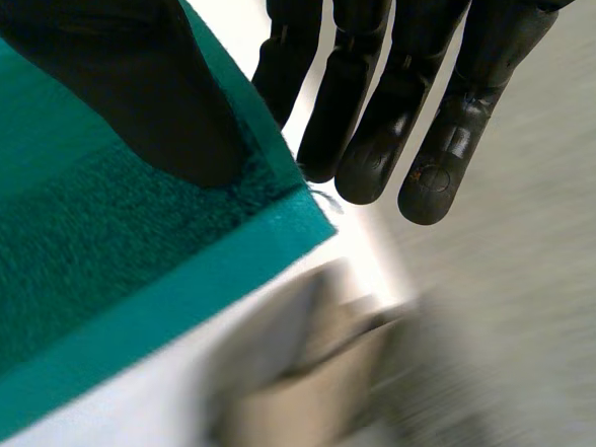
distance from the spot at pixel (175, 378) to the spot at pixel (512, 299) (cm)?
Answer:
~55.6 cm
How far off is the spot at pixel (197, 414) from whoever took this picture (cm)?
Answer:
23.1 cm, roughly.
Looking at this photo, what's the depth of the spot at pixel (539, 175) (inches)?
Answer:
Around 21.4 in.
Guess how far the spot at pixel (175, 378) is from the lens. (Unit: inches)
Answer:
Approximately 9.0 in.
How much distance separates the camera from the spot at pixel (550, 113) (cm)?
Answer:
It's 51.7 cm away.
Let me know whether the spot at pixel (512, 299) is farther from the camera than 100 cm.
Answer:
No
